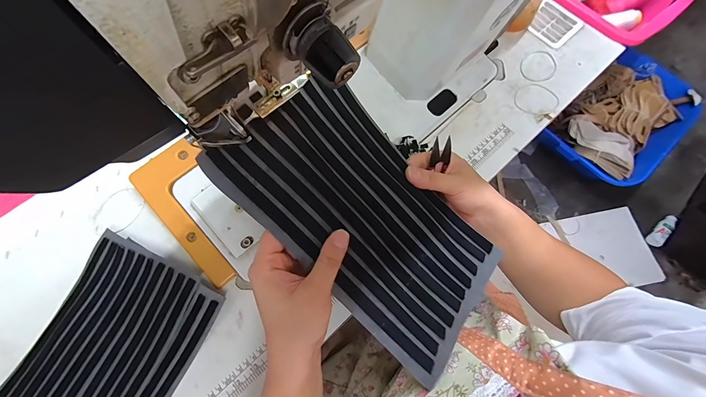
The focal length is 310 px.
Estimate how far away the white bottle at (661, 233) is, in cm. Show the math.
Edge pixels: (675, 216), (650, 246)
Actual span ~ 13.9 cm
Apparent span = sqrt((675 - 650)**2 + (246 - 216)**2) = 39 px
Depth = focal length * actual span / apparent span = 310 * 13.9 / 39 = 110.5 cm
